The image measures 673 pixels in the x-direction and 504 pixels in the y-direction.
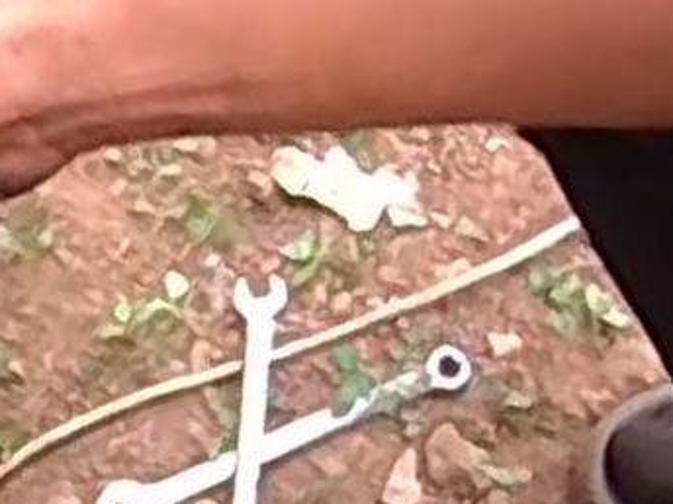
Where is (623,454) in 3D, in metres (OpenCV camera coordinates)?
(0.128, 0.091, 0.702)

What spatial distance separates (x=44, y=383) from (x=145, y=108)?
0.368m

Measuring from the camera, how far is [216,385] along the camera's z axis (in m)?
0.724

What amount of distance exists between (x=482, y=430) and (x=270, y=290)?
0.119m

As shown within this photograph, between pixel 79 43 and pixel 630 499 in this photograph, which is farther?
pixel 630 499

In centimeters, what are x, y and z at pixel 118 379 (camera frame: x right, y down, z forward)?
(-10.3, 6.0, 72.1)

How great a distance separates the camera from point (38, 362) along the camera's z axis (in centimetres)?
71.8

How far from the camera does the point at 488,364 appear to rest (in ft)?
2.419

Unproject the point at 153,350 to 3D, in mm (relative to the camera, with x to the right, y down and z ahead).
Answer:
(-86, 47, 725)

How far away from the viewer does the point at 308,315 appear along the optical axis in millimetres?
733

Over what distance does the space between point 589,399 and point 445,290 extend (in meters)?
0.085

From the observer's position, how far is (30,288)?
725 millimetres

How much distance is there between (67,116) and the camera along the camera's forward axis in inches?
14.80

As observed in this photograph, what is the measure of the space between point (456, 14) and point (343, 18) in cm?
2.6

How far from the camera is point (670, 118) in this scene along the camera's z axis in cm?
37.3

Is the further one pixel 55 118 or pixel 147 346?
pixel 147 346

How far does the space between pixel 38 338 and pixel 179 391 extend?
0.233 ft

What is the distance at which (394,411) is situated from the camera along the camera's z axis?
72.5cm

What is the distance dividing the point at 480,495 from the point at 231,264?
160mm

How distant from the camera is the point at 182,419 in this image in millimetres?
719
